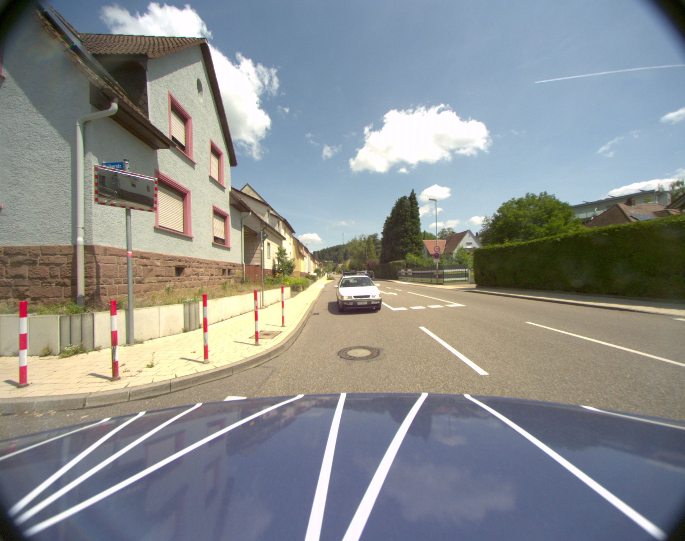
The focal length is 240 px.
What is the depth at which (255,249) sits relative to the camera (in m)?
18.1

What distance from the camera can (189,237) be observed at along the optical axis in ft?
29.1

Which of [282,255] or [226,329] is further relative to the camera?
[282,255]

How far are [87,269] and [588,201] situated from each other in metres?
76.3

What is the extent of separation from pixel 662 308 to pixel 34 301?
16566mm

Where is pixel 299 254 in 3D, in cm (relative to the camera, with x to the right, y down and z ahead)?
(-797, -341, 4316)

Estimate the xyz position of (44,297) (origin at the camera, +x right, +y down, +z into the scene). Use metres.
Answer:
(-6.24, 0.50, 5.02)

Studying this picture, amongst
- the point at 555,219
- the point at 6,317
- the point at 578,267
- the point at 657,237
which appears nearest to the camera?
the point at 6,317

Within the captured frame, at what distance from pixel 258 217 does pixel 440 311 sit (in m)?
15.3

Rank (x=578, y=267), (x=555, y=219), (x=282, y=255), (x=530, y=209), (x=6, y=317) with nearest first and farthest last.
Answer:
(x=6, y=317), (x=578, y=267), (x=282, y=255), (x=555, y=219), (x=530, y=209)

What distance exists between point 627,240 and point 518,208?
49.5 meters

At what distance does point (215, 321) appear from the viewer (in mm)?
6779

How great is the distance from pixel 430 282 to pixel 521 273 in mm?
11714

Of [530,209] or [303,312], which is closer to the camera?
[303,312]

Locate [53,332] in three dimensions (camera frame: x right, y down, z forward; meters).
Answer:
(-5.03, 1.02, 4.17)

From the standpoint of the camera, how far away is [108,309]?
5.36 meters

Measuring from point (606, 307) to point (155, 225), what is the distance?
14632mm

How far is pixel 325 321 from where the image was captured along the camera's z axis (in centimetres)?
849

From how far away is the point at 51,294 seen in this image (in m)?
5.03

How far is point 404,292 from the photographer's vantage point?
1746cm

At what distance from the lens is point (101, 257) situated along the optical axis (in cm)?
533

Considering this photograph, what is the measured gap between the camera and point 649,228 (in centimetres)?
798

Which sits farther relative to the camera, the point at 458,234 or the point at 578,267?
the point at 458,234
